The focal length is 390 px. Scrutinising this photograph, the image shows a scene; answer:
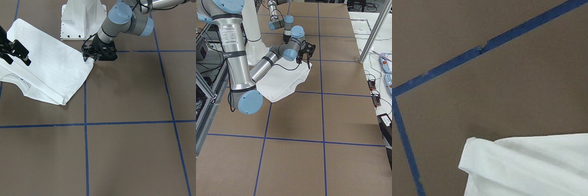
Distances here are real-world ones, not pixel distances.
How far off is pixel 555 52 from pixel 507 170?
0.125 metres

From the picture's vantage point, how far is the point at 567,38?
0.355 m

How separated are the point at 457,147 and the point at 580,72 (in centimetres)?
15.4

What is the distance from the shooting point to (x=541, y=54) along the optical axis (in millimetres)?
367

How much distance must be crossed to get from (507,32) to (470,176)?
15.1 cm

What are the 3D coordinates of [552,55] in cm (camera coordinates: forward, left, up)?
(36.2, -5.9, 4.0)

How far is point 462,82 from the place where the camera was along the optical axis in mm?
409

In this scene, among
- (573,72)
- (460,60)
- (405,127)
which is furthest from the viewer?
(405,127)

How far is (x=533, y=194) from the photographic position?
0.369 m

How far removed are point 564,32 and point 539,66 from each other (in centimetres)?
4.0

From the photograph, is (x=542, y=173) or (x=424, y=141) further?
(x=424, y=141)

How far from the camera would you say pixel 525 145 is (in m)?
0.373

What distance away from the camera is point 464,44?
408mm

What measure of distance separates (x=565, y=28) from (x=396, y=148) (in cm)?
23.4

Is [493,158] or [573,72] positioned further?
[493,158]

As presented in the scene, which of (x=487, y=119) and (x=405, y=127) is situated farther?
(x=405, y=127)

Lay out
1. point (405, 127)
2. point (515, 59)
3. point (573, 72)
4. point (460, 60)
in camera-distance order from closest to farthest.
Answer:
point (573, 72) → point (515, 59) → point (460, 60) → point (405, 127)

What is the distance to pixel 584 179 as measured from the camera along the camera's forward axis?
0.347 metres

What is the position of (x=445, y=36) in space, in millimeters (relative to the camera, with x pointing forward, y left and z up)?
(418, 47, 66)

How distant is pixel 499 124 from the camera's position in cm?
38.8

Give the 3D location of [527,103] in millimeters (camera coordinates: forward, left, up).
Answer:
(374, -37, -5)

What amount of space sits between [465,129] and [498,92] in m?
0.054

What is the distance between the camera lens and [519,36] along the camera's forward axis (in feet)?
1.240
